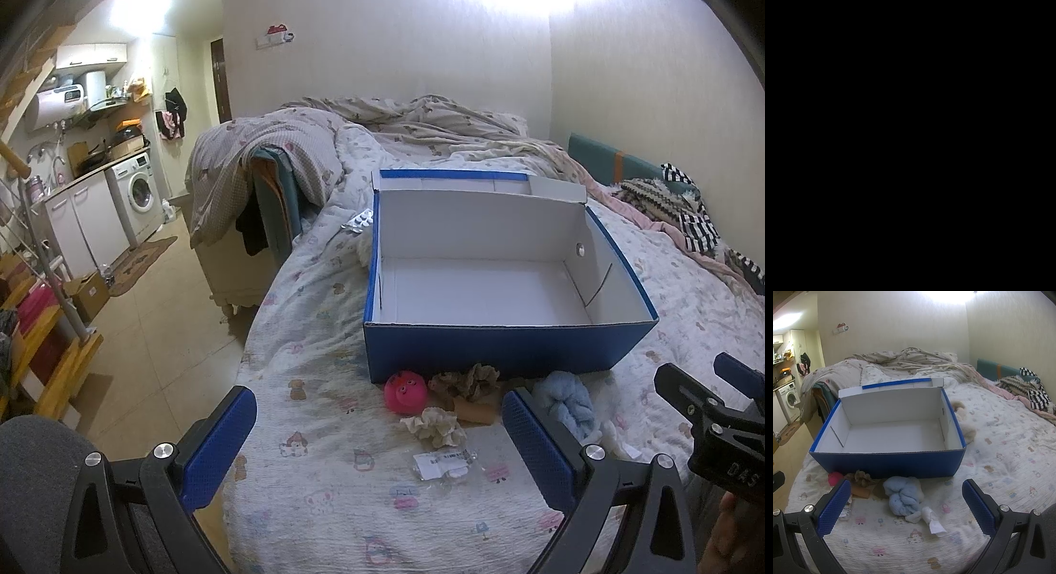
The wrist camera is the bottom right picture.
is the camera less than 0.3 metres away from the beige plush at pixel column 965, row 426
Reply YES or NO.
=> NO.
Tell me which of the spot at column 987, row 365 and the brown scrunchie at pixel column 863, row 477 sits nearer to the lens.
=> That would be the brown scrunchie at pixel column 863, row 477.
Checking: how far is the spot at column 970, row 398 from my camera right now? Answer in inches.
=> Close to 29.5 inches.
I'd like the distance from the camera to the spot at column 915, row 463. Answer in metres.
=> It's 0.253 metres away.
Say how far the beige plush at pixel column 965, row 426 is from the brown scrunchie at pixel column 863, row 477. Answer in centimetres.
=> 32.1 centimetres or so.
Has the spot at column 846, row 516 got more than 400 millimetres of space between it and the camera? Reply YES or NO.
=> NO.
